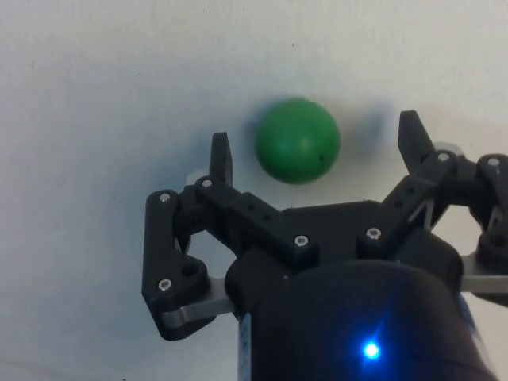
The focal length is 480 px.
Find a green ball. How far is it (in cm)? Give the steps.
Position in the image: (298, 136)
Opposite edges: (267, 172), (327, 111)
Span in the image = √((327 - 267)² + (172 - 111)²) = 86 px
Actual span ≈ 4.2 cm
Distance = focal length · actual span / span in the image = 480 · 4.2 / 86 = 23.4 cm
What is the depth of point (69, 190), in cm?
29.9
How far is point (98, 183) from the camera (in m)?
0.295
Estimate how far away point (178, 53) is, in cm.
24.2
